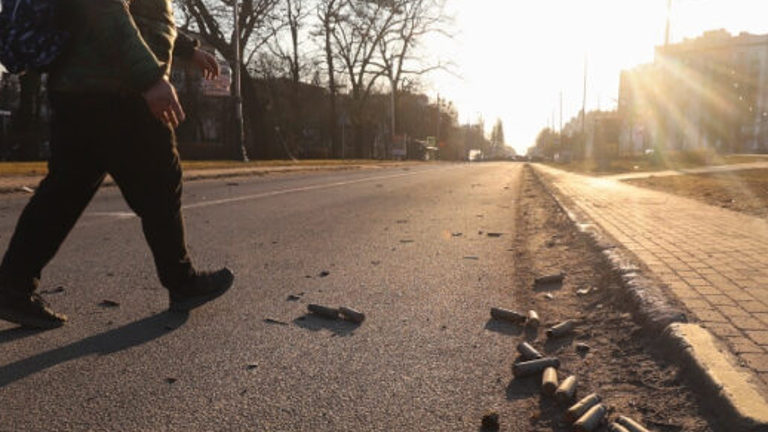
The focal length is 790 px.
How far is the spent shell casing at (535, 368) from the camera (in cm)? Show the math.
Edges: (512, 371), (559, 361)
Physical span ≈ 21.6 cm
Span in pixels = √((559 - 512)² + (371 - 361)²) = 48 px
Depth = focal length · physical span / span in pixels = 790 · 21.6 / 48 = 355.5 cm
